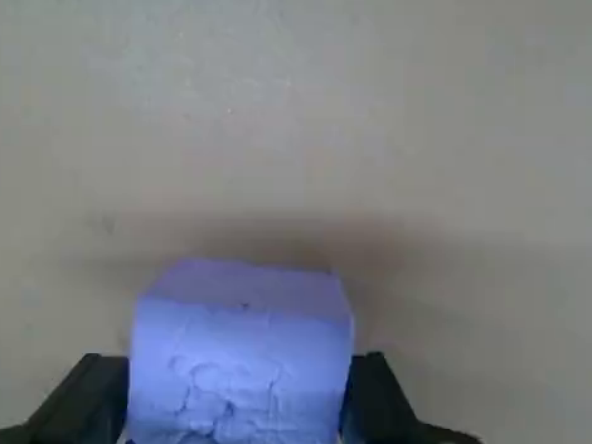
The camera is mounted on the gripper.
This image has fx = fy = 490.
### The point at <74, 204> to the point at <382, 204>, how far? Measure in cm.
approximately 11.6 centimeters

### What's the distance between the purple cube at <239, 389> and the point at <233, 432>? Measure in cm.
approximately 1.2 centimeters

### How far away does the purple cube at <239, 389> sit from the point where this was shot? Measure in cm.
approximately 12.0 centimeters

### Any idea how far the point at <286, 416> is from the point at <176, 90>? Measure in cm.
approximately 11.8 centimeters

